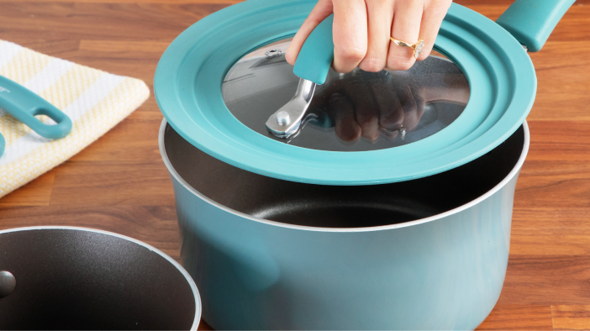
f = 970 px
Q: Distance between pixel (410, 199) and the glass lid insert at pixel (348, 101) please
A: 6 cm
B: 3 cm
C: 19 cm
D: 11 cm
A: C
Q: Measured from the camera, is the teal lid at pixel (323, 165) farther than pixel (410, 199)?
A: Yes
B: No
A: B
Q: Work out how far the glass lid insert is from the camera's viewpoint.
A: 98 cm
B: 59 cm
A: B
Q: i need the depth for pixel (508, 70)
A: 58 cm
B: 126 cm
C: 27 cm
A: A
